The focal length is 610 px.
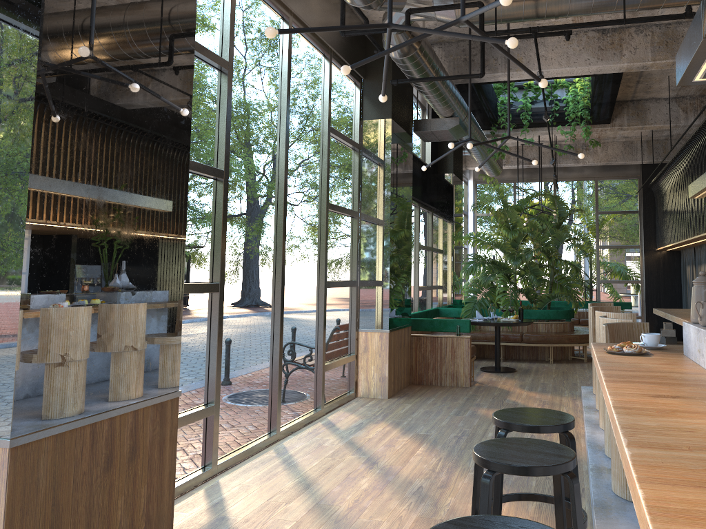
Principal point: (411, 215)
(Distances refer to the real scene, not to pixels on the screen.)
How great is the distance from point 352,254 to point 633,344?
470 centimetres

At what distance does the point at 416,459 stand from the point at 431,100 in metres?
4.23

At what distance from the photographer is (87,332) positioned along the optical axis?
105 inches

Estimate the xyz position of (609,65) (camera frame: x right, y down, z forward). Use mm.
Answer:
(2413, -1834, 7454)

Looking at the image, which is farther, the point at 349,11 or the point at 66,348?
the point at 349,11

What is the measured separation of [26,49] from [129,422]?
1722 millimetres

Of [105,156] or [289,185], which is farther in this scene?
[289,185]

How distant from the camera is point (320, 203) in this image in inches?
248

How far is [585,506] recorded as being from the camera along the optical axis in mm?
3757

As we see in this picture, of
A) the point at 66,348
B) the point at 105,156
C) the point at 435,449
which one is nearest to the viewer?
the point at 66,348

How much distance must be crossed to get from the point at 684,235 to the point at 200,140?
29.3 feet

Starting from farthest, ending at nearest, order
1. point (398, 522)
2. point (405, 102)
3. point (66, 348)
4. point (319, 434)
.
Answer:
point (405, 102) → point (319, 434) → point (398, 522) → point (66, 348)

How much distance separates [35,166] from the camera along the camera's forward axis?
7.94 ft

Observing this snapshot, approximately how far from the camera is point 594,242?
14.5 m

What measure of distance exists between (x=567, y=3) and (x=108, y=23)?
11.2ft

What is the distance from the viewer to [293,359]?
5.63 metres

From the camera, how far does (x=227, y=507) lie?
12.1ft

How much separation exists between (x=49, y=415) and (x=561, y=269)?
13184 mm

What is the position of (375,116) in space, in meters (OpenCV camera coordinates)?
(-0.44, -1.20, 7.37)

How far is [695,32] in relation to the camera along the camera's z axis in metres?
2.47

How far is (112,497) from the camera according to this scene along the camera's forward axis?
279 centimetres

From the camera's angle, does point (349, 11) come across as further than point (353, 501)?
Yes

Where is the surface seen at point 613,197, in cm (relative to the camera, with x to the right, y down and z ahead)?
(478, -43, 1451)
